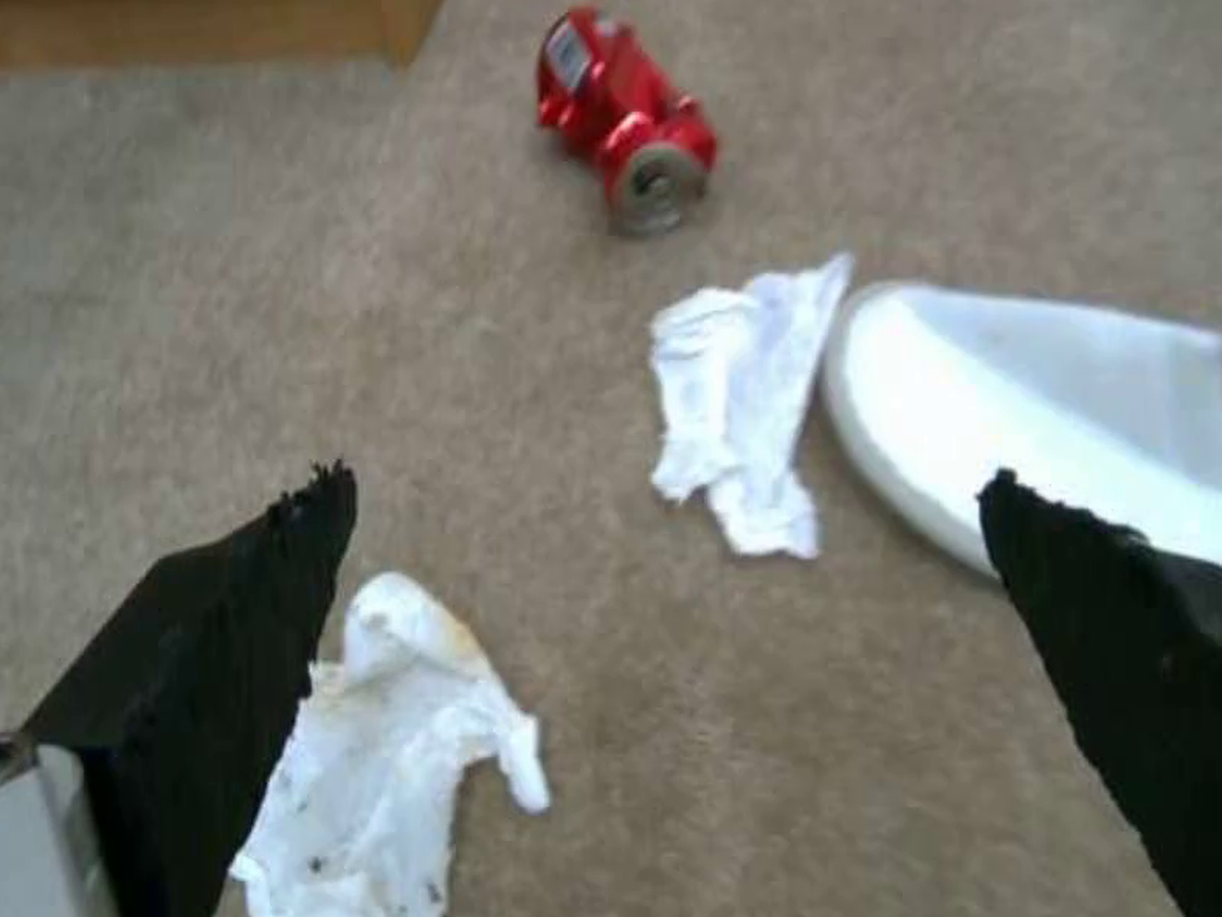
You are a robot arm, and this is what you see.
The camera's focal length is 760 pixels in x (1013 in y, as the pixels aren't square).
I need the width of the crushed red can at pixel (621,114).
6.9 centimetres

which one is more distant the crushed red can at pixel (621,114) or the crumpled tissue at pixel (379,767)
the crushed red can

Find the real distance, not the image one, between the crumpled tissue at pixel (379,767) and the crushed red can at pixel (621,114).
27.9 centimetres

